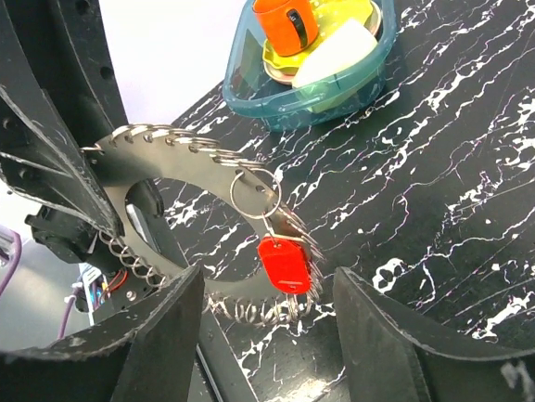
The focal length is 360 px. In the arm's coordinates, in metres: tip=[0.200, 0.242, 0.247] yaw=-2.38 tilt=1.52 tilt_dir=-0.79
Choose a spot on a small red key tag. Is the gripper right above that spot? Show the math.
Small red key tag: pixel (283, 257)
Where the gripper would land: (382, 392)
Gap right in the picture ≈ -0.001 m
Gap up in the picture ≈ 0.020 m
Picture right, in the arm's axes = (cos(yaw), sin(yaw)) = (cos(-2.38), sin(-2.38)) = (-0.724, -0.690)
Picture up, in the arm's axes = (-sin(yaw), cos(yaw)) = (0.690, -0.724)
Move = gap right × picture right + gap up × picture up = -0.001 × (-0.724, -0.690) + 0.020 × (0.690, -0.724) = (0.015, -0.014) m
Target = tip + move = (0.200, 0.242) + (0.015, -0.014) = (0.215, 0.228) m
Distance to move = √(0.015² + (-0.014)²) = 0.021 m
Lined up (within 0.02 m)? 0.021 ≥ 0.02, so no
